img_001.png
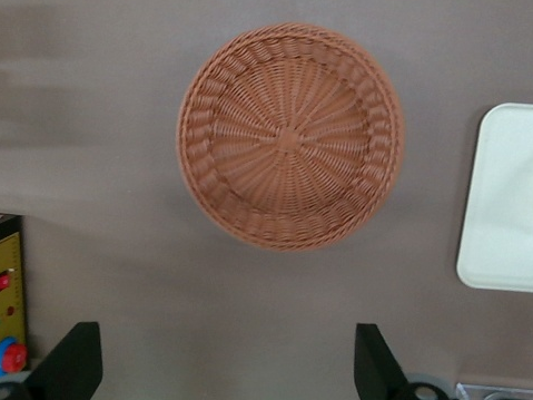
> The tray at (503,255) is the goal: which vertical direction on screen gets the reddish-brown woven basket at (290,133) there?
Down.
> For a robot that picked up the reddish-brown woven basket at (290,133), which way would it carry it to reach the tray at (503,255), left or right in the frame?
Right.
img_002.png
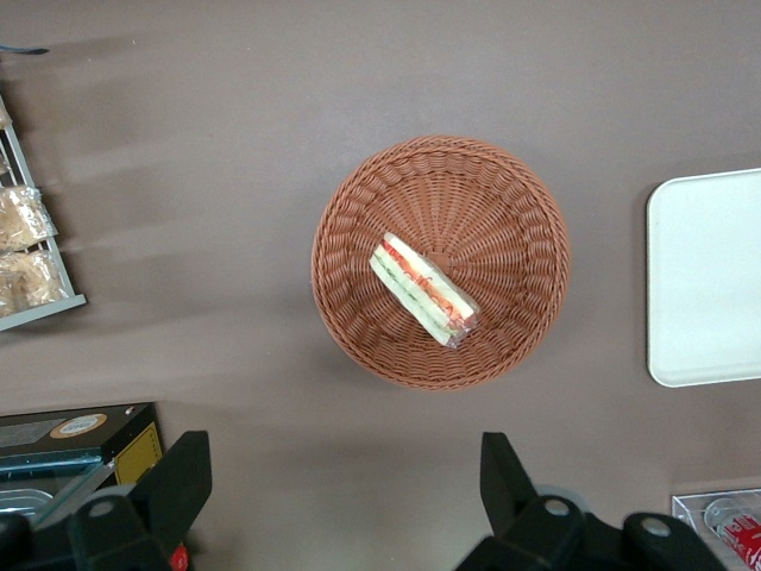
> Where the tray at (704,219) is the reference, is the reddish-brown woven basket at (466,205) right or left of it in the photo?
Left.
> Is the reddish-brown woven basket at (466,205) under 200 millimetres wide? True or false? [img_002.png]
False.
